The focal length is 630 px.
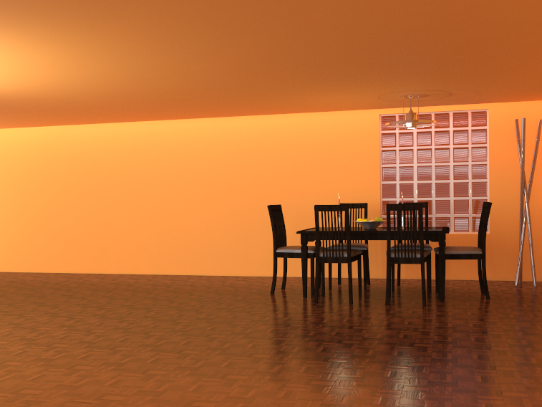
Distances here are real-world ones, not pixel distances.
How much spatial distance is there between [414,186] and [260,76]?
8.82 ft

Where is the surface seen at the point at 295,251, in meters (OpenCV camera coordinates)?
(0.22, 0.42, 5.61)

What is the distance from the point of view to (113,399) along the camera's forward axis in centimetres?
274

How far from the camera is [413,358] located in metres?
3.33

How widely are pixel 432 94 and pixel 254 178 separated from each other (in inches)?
92.5

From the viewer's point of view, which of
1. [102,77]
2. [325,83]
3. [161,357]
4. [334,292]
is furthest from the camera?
[334,292]

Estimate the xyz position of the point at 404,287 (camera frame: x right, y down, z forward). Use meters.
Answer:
(1.26, 0.79, 5.94)

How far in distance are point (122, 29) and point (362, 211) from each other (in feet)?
13.1

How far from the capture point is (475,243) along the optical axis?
637 cm

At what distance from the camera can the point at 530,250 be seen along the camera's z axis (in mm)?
5918

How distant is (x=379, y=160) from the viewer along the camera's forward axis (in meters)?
6.63

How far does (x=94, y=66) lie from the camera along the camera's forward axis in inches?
160

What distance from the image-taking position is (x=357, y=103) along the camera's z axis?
582cm

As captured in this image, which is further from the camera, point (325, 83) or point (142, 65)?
point (325, 83)

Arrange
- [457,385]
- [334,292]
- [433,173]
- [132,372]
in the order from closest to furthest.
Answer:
[457,385]
[132,372]
[334,292]
[433,173]

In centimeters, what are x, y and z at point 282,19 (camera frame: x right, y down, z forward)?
(6, -88, 307)

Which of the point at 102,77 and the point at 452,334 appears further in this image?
the point at 102,77

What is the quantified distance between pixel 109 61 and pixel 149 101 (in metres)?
1.58

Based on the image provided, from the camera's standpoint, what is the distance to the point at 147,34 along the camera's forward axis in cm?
331

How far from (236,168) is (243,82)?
7.93ft

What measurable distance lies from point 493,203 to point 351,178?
146cm

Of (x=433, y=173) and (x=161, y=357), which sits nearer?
(x=161, y=357)

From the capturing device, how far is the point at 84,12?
2.91 meters
